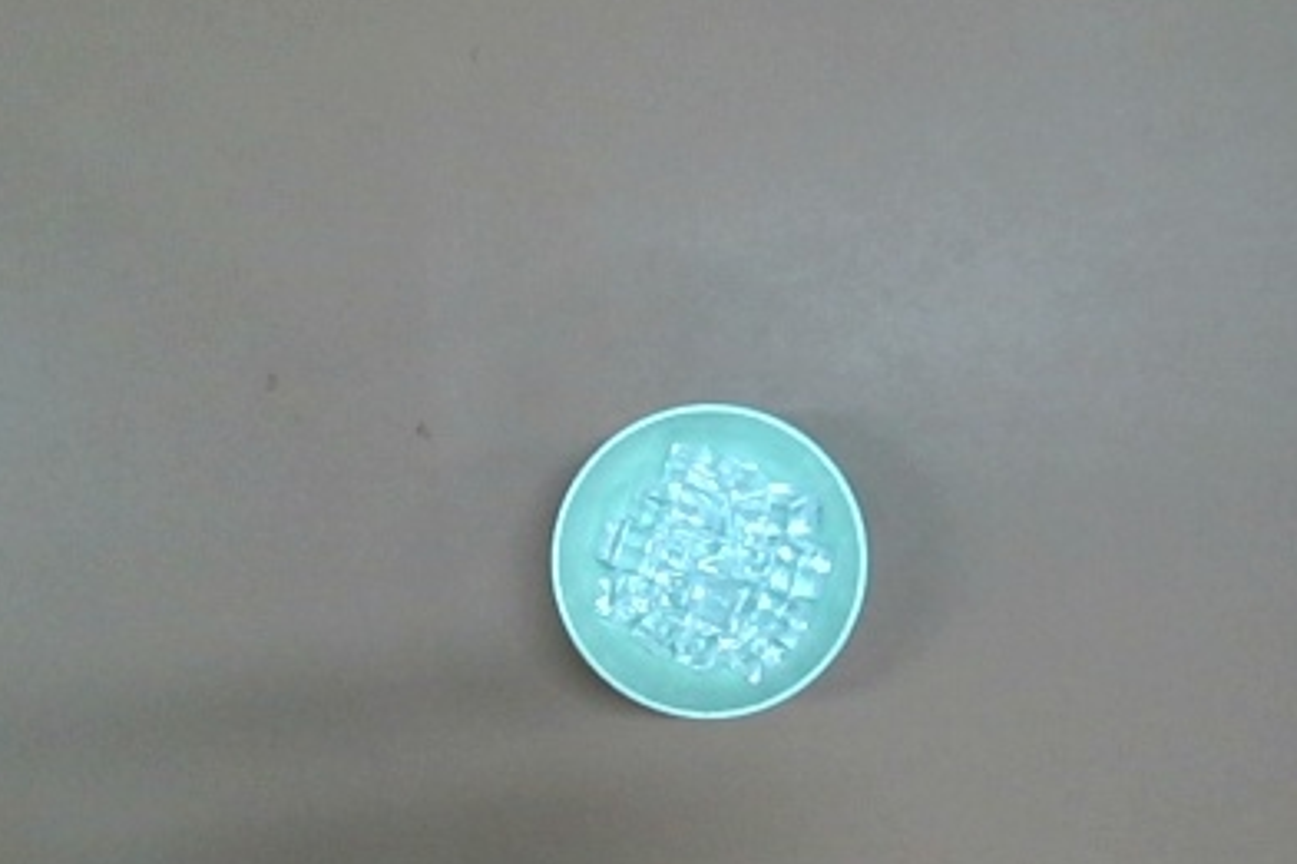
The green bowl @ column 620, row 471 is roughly 135 millimetres across.
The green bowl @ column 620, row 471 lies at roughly 563 millimetres from the camera.
